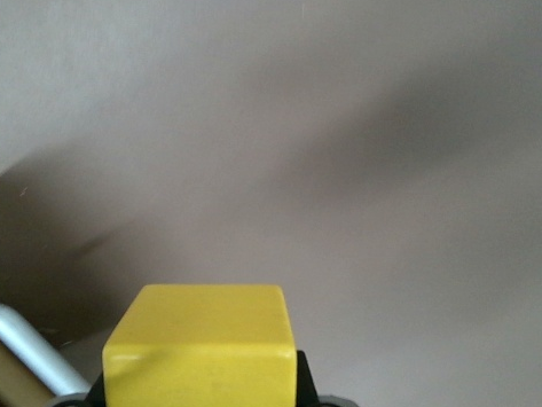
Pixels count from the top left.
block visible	yes
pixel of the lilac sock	not visible
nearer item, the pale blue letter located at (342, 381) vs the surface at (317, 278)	not in frame
